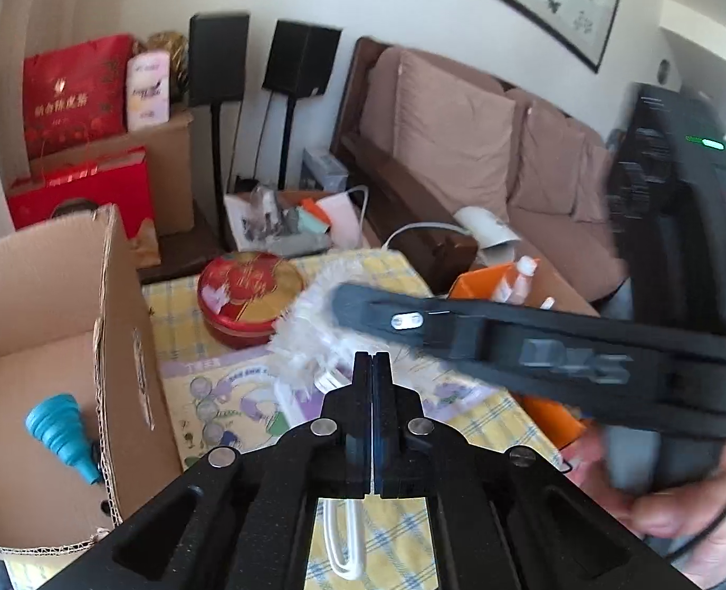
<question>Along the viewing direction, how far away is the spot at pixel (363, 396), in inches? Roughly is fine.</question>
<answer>4in</answer>
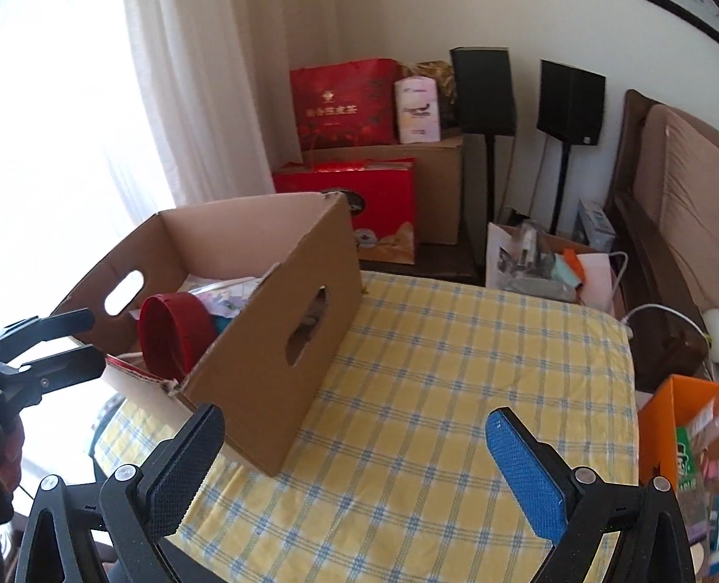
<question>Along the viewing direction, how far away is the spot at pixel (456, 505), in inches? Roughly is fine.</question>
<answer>8in</answer>
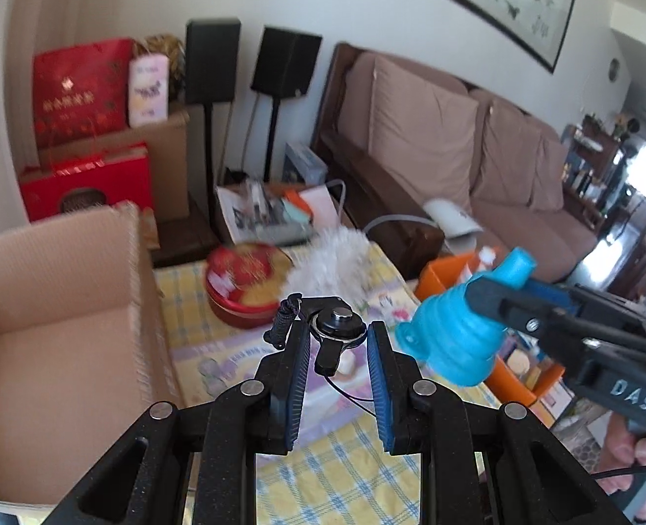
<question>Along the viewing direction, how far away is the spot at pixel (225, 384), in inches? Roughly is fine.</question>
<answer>11in</answer>
